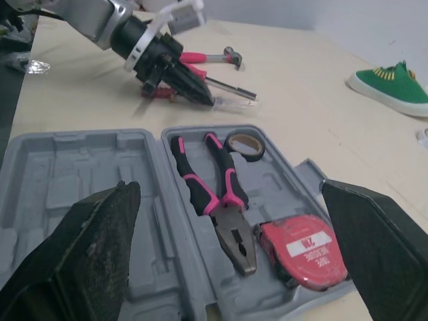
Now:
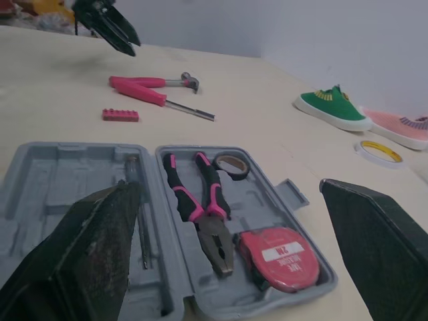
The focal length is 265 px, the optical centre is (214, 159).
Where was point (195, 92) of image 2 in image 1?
[237, 68]
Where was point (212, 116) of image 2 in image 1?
[254, 95]
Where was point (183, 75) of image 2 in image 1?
[226, 49]
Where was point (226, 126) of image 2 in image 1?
[267, 105]
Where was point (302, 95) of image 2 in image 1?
[358, 73]
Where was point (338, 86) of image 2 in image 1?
[403, 63]
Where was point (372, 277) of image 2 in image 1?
on the gripper
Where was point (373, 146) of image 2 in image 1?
out of view
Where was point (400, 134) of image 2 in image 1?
out of view
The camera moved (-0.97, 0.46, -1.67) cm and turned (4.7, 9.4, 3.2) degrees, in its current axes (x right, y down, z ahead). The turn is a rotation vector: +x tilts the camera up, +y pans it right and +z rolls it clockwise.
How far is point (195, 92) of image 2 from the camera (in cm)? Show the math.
Match in image 1: (237, 68)
Lens distortion: small
Without the rotation = (237, 68) rotated by (-4.7, -9.4, -3.2) degrees = (189, 92)
Disparity in x = 189 − 195 = -6 px, too small to triangulate
Depth by eye ≈ 52.9 cm
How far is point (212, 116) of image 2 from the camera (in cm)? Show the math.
Match in image 1: (254, 95)
Lens distortion: small
Without the rotation = (254, 95) rotated by (-4.7, -9.4, -3.2) degrees = (207, 117)
Disparity in x = 207 − 212 = -5 px, too small to triangulate
Depth by eye ≈ 45.1 cm
